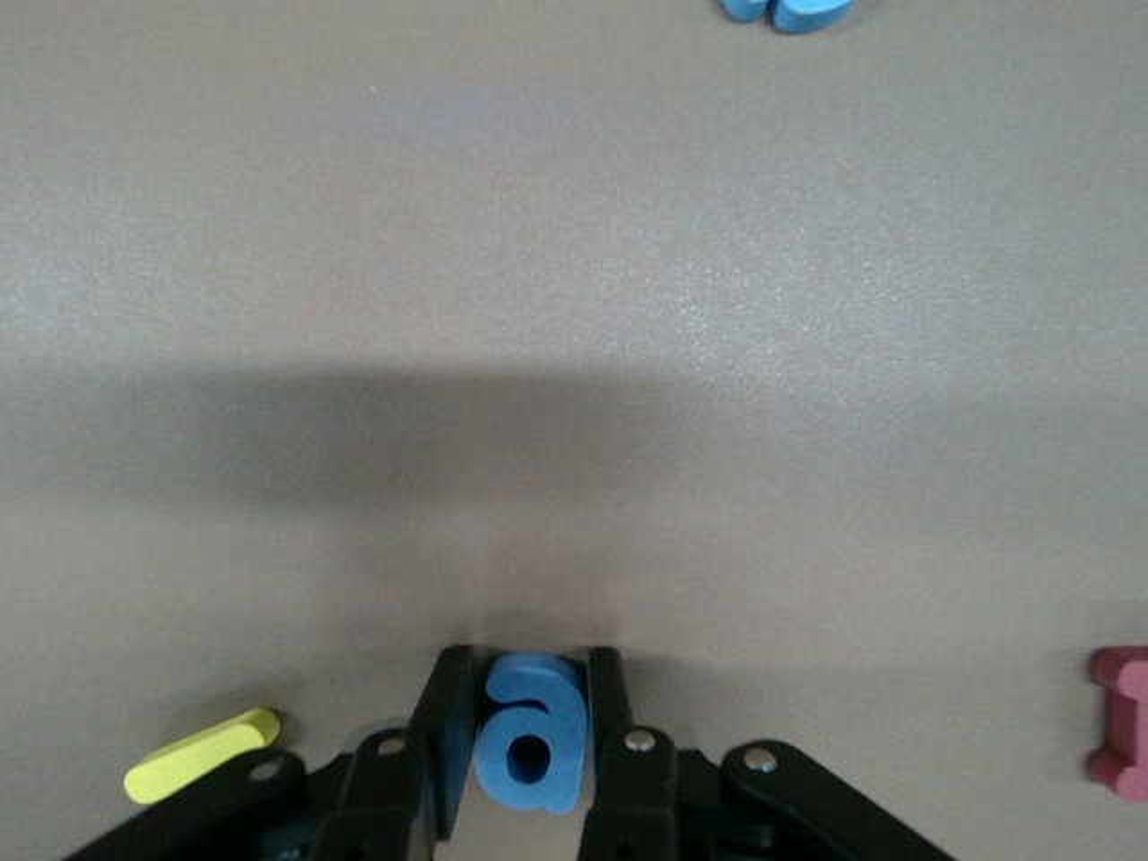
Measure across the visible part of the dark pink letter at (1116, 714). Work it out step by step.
Real size ≈ 3.1 cm
Endpoints: (1116, 646), (1116, 793)
Size in the image = 793 - 646 = 147 px
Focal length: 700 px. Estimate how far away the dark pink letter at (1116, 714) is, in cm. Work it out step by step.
Depth = focal length · real size / size in the image = 700 · 3.1 / 147 = 14.8 cm
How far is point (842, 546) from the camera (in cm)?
15.2
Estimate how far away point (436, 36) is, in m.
0.14
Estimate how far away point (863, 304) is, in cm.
14.7
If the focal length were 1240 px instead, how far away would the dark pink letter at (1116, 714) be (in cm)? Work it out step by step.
Depth = focal length · real size / size in the image = 1240 · 3.1 / 147 = 26.1 cm
